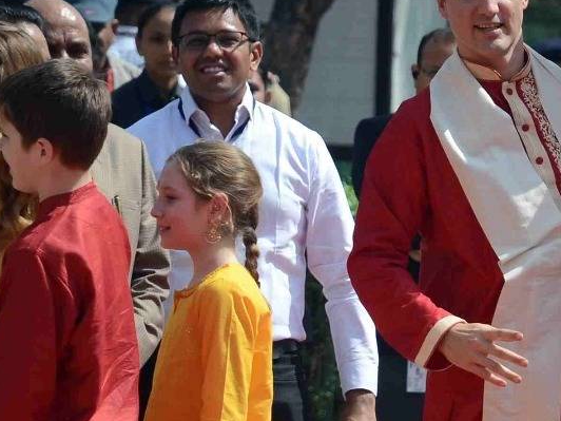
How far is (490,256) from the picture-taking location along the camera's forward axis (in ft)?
33.0

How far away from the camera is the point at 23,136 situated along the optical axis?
9338 mm

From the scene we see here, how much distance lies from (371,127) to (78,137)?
5.64 meters

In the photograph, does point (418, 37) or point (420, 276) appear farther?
point (418, 37)

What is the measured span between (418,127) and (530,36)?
1089 inches

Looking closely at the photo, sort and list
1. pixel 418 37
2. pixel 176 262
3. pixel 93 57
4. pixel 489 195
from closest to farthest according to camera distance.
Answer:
pixel 489 195 → pixel 176 262 → pixel 93 57 → pixel 418 37

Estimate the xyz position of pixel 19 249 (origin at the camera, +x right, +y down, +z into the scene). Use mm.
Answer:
(-542, 81, 9051)

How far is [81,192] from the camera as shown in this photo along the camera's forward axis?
368 inches

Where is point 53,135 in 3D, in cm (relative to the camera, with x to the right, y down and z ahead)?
(-48, -16, 929)

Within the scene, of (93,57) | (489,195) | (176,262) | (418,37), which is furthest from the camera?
(418,37)

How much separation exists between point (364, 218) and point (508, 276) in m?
0.47

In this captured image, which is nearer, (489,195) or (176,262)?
(489,195)

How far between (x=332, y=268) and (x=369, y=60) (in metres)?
19.4

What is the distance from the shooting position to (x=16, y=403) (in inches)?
350

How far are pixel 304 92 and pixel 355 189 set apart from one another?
13.4 m

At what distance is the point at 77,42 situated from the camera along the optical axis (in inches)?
484

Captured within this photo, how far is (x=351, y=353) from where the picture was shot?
38.0 ft

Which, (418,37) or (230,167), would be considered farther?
(418,37)

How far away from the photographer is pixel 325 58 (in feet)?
103

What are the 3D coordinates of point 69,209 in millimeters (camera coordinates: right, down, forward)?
(-448, -2, 9246)

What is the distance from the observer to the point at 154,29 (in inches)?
626

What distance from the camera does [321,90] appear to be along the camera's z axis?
3143 cm

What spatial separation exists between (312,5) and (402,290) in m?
18.8
